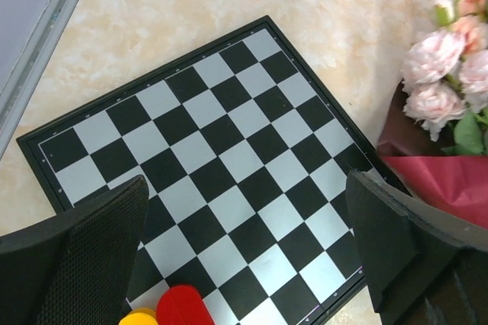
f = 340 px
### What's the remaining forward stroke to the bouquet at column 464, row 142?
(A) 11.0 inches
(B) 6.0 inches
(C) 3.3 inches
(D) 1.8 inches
(B) 6.0 inches

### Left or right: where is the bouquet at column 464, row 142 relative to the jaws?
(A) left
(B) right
(B) right

